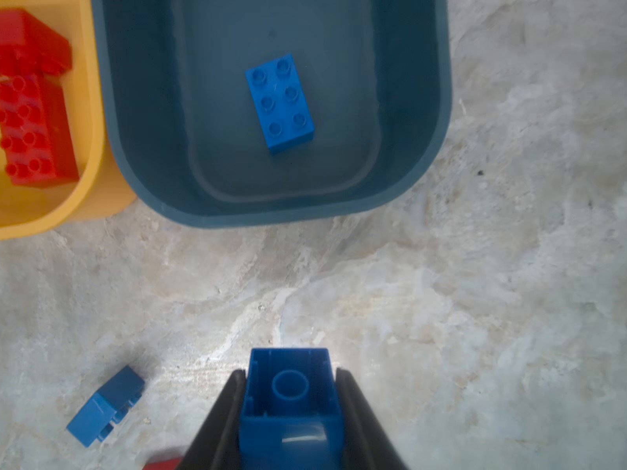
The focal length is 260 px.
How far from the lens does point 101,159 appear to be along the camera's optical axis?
0.120 metres

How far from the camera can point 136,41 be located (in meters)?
0.139

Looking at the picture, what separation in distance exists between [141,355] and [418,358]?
0.678 feet

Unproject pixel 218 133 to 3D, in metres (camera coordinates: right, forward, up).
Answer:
(-0.068, 0.182, 0.068)

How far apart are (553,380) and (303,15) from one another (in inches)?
11.89

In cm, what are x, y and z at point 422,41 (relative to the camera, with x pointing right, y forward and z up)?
(5.3, 13.6, 9.0)

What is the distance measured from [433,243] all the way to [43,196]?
287mm

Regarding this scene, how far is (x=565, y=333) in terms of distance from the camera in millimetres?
205

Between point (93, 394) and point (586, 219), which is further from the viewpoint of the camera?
point (586, 219)

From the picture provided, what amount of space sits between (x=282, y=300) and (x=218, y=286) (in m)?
0.049

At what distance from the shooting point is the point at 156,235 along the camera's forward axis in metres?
0.187

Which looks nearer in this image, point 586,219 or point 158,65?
point 158,65

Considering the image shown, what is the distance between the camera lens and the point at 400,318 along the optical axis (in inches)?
7.81

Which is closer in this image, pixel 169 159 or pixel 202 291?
pixel 169 159

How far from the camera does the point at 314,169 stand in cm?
18.7

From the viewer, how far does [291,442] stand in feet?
0.222

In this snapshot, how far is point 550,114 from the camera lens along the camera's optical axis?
0.198 metres

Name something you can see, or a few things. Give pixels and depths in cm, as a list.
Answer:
- teal tub (410,122): 15.2 cm
